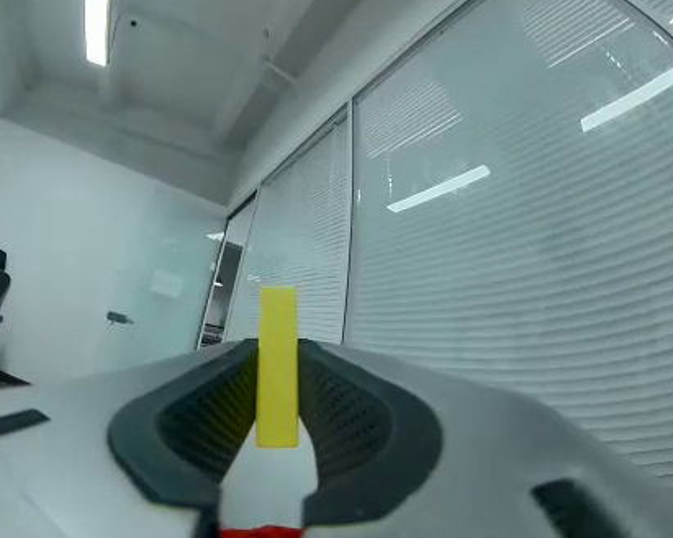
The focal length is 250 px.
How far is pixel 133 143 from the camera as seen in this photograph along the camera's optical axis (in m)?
1.78

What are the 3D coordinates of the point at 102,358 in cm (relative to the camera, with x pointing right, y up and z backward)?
(-183.9, -86.2, -145.0)

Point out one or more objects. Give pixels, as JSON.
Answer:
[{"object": "held block", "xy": [279, 363]}]

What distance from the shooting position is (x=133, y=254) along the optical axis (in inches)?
67.18

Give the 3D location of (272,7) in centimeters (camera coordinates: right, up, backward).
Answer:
(-36.9, 196.7, -117.5)

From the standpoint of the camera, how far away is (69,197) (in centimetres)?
131.4

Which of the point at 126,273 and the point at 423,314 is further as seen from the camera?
the point at 126,273

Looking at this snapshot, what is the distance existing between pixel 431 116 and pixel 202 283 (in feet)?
7.43

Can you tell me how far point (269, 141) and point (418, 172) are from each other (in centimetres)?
171.4

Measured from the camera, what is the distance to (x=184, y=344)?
1980 mm

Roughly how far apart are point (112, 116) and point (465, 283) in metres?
3.30

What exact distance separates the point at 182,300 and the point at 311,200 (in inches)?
65.52

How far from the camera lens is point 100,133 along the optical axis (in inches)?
60.01

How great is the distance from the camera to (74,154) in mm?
1318

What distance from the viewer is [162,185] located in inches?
76.32

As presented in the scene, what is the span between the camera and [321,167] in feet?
3.86

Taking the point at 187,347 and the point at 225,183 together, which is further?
the point at 225,183

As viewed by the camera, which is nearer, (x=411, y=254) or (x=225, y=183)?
(x=411, y=254)
